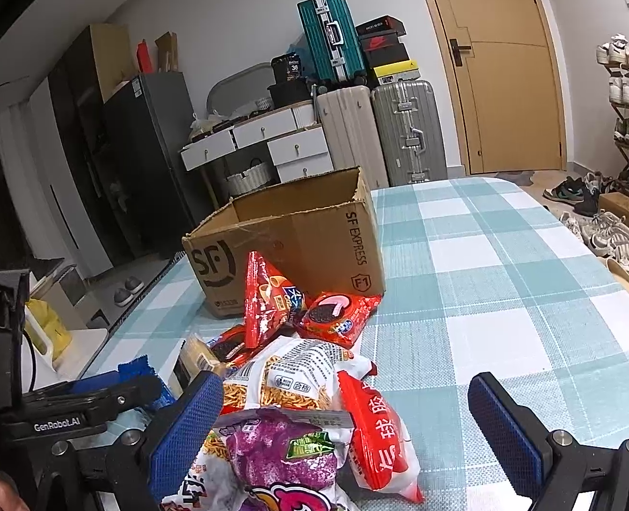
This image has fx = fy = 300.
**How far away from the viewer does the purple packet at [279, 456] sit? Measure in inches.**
about 4.3 in

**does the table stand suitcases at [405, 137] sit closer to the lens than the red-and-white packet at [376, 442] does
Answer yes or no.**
no

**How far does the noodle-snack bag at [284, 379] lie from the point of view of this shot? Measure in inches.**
about 6.0 in

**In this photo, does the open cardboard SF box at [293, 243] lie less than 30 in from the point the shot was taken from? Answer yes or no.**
yes

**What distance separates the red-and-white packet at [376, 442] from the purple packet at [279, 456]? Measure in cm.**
about 4.4 cm

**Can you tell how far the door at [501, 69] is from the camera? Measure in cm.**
about 154.3 cm

